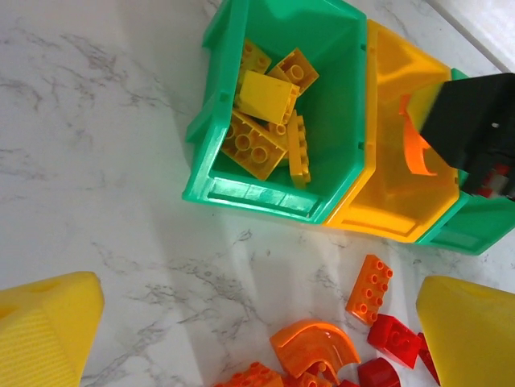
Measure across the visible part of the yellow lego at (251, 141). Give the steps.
Physical size: about 3.4 cm
Opposite edges: (236, 161), (263, 127)
Apparent size = sqrt((263 - 236)^2 + (161 - 127)^2) = 43 px
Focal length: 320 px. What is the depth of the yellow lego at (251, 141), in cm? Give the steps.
Distance from the camera = focal length * physical size / apparent size = 320 * 3.4 / 43 = 25.3 cm
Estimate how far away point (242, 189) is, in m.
0.229
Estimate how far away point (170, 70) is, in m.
0.261
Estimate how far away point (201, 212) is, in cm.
25.4
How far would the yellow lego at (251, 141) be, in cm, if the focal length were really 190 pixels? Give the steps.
Distance from the camera = focal length * physical size / apparent size = 190 * 3.4 / 43 = 15.0 cm
